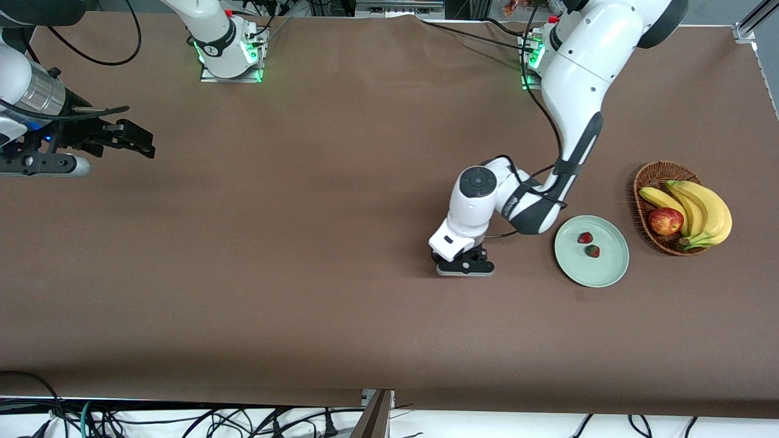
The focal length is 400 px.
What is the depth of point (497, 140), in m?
1.185
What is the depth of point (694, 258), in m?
1.069
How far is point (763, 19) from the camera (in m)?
1.278
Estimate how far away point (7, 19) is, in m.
0.427
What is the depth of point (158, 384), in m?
0.973
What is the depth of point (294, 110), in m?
1.221
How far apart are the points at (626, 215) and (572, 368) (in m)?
0.455
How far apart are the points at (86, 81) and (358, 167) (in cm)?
92.4
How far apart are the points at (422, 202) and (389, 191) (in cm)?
10.0
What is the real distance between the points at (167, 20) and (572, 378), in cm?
163.7
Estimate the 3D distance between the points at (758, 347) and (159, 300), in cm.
153.9
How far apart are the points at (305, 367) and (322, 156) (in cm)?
58.6
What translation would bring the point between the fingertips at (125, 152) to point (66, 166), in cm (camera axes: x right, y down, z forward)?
4.5, 4.9, -18.2
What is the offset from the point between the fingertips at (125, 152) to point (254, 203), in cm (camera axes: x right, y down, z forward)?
7.4, 7.1, 43.8
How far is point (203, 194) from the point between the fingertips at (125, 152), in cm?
45.4
